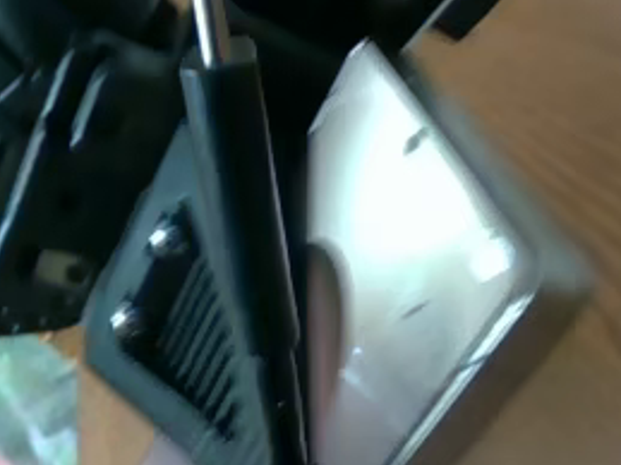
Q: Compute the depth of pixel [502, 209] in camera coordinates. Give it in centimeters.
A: 9.7 centimeters
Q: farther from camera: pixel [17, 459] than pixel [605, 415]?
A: Yes
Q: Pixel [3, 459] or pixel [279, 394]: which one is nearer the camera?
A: Pixel [279, 394]
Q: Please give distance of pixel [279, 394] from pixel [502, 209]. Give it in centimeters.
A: 3.5 centimeters
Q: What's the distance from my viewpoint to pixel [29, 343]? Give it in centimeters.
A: 102.0 centimeters
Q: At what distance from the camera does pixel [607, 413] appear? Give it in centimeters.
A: 35.4 centimeters
